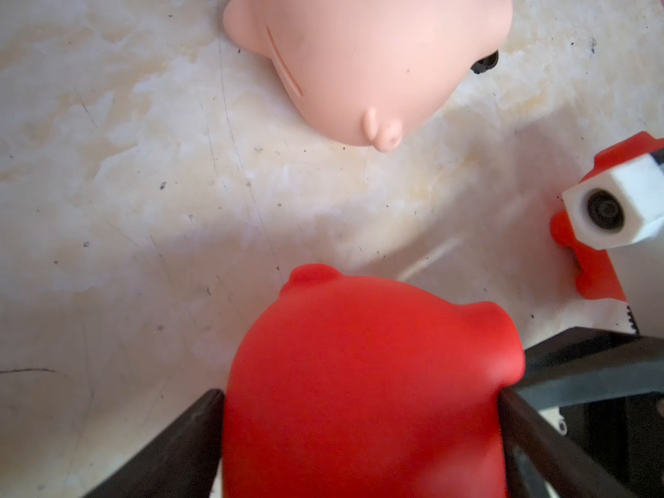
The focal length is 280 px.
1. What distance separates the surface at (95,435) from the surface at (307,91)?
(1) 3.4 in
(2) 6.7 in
(2) 6.7 in
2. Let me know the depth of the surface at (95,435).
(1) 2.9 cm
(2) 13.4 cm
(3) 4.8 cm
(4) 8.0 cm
(2) 13.4 cm
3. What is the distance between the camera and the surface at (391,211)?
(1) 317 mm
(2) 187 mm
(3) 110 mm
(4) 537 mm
(2) 187 mm
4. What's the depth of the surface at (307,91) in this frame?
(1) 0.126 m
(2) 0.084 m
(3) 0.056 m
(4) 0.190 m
(1) 0.126 m
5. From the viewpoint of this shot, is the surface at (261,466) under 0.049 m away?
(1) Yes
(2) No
(2) No
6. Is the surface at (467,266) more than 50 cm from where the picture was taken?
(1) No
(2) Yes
(1) No
